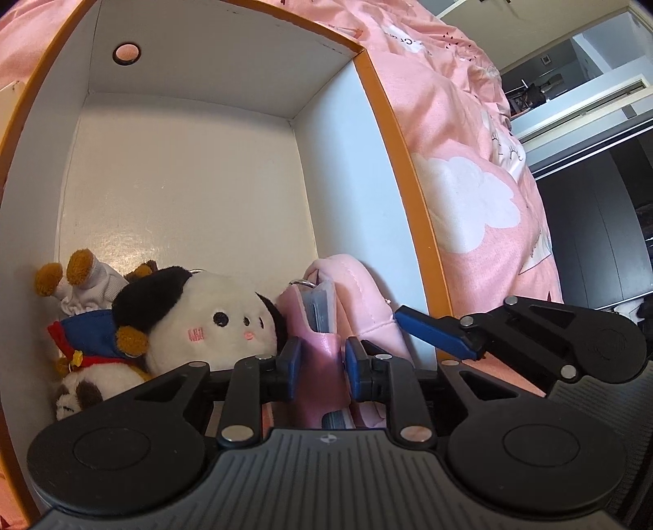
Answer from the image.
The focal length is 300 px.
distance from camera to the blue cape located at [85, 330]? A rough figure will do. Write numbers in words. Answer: Eleven centimetres
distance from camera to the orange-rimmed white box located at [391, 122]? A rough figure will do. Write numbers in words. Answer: Nineteen centimetres
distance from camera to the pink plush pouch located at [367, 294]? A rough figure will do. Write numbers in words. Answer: Eighteen centimetres
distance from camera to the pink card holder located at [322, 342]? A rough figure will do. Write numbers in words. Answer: Fourteen centimetres
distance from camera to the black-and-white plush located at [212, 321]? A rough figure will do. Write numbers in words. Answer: Thirteen centimetres
